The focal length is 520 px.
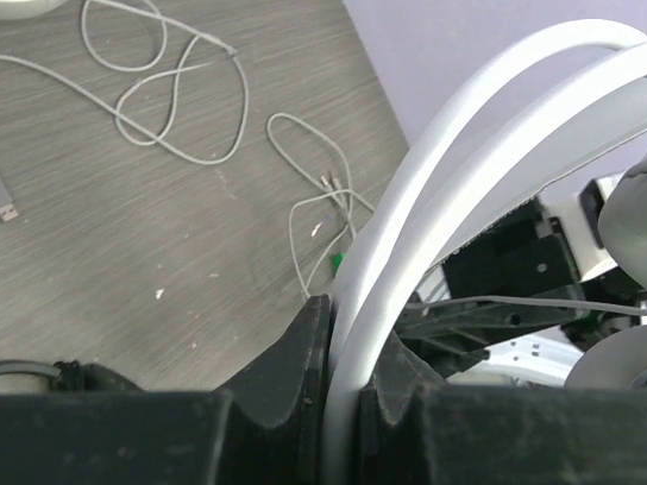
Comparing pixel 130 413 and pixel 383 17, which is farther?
pixel 383 17

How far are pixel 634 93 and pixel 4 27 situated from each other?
1.705ft

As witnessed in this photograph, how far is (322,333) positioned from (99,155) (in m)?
0.46

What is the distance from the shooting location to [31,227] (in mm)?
443

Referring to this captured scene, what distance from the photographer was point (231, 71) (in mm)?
628

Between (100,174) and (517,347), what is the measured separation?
49.0cm

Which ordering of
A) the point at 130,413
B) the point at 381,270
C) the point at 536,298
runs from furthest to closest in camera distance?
the point at 536,298, the point at 381,270, the point at 130,413

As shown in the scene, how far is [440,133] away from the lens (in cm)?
9.7

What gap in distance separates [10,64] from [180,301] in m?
0.26

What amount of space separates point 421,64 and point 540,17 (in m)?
0.19

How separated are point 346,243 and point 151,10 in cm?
36.6

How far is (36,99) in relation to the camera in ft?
1.53

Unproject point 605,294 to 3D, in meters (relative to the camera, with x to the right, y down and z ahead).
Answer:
(0.218, 0.040, 0.385)

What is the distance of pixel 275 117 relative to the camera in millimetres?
663

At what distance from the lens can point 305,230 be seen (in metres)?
0.66

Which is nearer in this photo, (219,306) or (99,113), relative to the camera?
(99,113)

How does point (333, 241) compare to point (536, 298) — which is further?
point (333, 241)

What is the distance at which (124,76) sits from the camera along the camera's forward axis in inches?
20.84

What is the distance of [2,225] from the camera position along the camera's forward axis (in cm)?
42.9

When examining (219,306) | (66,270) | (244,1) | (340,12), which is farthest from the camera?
(340,12)

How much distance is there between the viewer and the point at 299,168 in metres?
0.68

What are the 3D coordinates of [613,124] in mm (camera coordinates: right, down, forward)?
(59, -24, 100)

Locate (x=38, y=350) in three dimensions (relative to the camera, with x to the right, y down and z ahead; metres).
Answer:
(-0.232, 0.088, 0.429)
